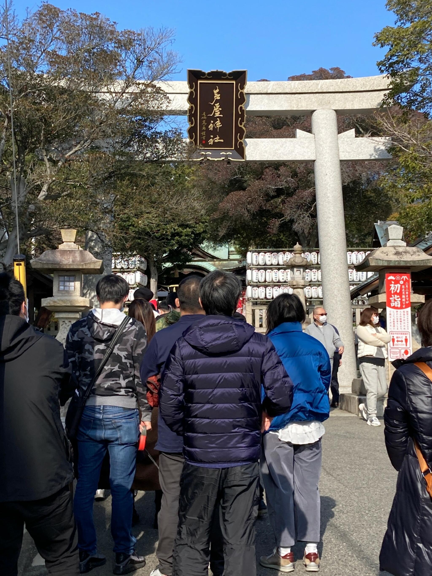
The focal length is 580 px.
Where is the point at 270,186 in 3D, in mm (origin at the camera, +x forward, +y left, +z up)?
(23516, -2221, 4099)

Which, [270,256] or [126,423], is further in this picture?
[270,256]

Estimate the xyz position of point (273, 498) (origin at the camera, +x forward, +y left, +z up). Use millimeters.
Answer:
(3525, -350, -1280)

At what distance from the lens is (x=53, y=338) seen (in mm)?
2510

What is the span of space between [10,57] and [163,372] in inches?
415

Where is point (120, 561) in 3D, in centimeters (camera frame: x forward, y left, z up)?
(335, 55, -158)

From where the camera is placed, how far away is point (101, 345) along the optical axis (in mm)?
3408

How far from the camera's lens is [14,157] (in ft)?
23.5

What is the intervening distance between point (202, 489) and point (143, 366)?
2.93 ft

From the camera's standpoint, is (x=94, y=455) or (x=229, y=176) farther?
(x=229, y=176)

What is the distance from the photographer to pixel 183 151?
13.5 meters

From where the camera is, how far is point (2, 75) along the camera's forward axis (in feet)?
37.2

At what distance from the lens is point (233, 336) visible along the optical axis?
8.50 ft

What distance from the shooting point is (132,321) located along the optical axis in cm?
350

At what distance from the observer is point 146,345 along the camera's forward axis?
3.46 metres

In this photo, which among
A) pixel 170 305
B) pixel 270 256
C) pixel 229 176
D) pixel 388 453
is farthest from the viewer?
pixel 229 176

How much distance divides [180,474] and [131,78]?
11.5m

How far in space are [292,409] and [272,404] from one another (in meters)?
0.77

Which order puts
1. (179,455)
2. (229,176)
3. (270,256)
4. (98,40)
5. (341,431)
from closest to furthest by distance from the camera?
(179,455) → (341,431) → (98,40) → (270,256) → (229,176)

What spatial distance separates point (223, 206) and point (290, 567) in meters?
21.9

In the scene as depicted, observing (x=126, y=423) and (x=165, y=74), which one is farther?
(x=165, y=74)

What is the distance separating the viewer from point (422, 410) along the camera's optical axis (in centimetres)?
227

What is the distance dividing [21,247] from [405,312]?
7714mm
